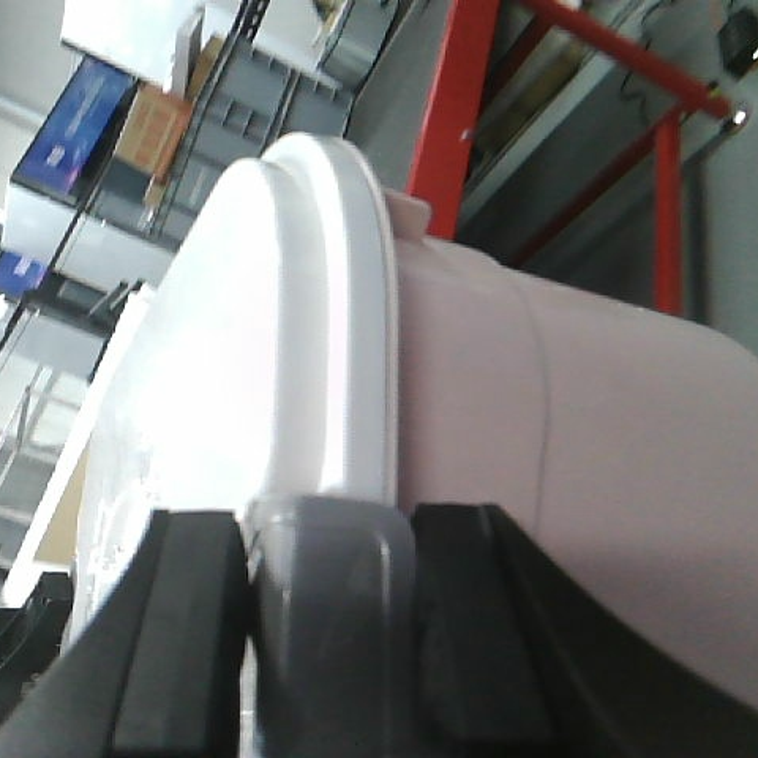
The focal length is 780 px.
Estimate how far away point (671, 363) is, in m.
0.175
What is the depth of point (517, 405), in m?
0.148
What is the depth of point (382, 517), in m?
0.109
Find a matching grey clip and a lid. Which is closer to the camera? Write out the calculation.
Matching grey clip: at (332, 592), depth ≈ 10.0 cm
Lid: at (272, 316), depth ≈ 14.0 cm
Depths: 10.0 < 14.0
Answer: matching grey clip
